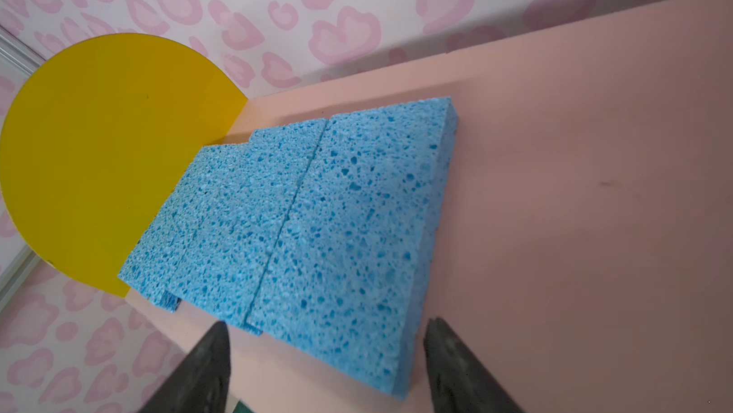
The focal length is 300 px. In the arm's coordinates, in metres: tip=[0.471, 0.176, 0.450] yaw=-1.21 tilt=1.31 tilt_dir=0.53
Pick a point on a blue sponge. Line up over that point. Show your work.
Blue sponge: pixel (345, 281)
Where the gripper would land: (358, 356)
Offset right in the image ≈ -0.003 m
Offset up in the image ≈ 0.026 m
Image right, in the arm's axes = (cos(yaw), sin(yaw)) = (cos(-1.21), sin(-1.21)) = (0.353, -0.936)
Image up, in the arm's axes = (-sin(yaw), cos(yaw)) = (0.936, 0.353)
Move = offset right · image right + offset up · image up = -0.003 · (0.353, -0.936) + 0.026 · (0.936, 0.353) = (0.023, 0.012) m
New position = tip + move = (0.471, 0.176) + (0.023, 0.012) = (0.494, 0.188) m
Length of the move = √(0.023² + 0.012²) = 0.026 m
Lined up before moving (within 0.02 m)? 0.026 ≥ 0.02, so no
